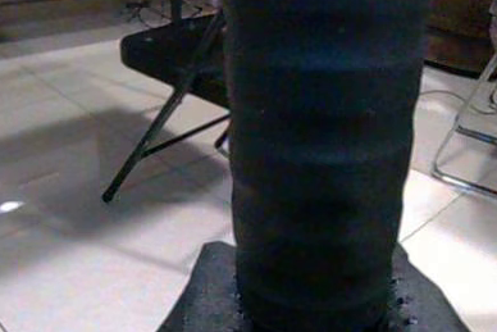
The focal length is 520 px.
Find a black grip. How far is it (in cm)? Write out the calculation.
Location: (302, 241)
Endpoints: (232, 124), (412, 127)
Span in pixels = √((412 - 232)² + (127 - 124)²) = 180 px
True span ≈ 2.2 cm
Distance from the camera = focal length · true span / span in pixels = 520 · 2.2 / 180 = 6.4 cm
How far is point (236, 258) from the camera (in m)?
0.071
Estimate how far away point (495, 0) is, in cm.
115.8
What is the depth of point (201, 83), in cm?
83.3
